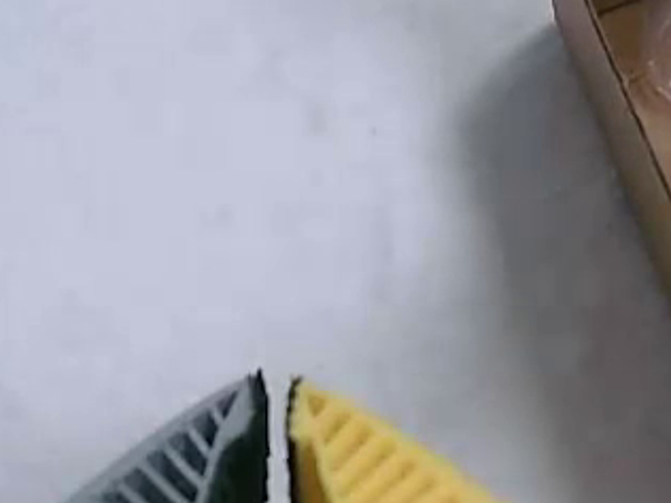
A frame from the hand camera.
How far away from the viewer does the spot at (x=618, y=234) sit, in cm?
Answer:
Roughly 21.3 centimeters.
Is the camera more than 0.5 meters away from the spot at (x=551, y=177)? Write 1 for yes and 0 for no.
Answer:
0
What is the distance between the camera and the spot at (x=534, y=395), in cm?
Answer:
I'd estimate 20.3 centimeters.
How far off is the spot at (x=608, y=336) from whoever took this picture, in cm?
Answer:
It's 20.5 centimeters away.
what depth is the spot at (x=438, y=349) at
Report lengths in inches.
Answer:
It's about 8.3 inches away.
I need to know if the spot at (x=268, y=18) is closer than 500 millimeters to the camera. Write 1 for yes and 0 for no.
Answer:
1
